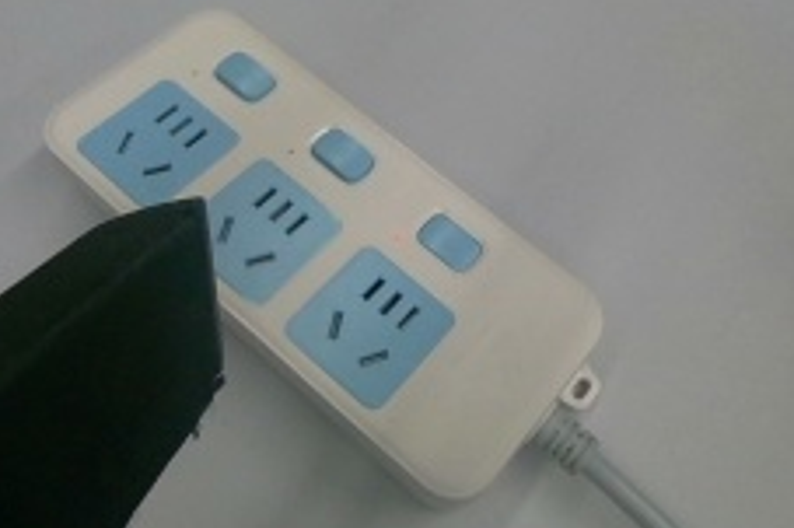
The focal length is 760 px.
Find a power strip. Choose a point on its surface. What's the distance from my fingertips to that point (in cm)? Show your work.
Where the fingertips would meet: at (572, 225), depth ≈ 11.4 cm
Power strip: at (327, 257), depth ≈ 21.3 cm
Ahead = object depth - fingertip depth = 21.3 - 11.4 = 9.9 cm
Right of the fingertips ≈ -6.0 cm
Down from the fingertips ≈ 1.5 cm
Straight-line distance = sqrt(ahead^2 + right^2 + down^2) = sqrt(9.9^2 + (-6.0)^2 + 1.5^2) = 11.7 cm
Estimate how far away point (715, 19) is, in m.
0.32
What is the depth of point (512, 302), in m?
0.21
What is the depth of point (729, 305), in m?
0.26
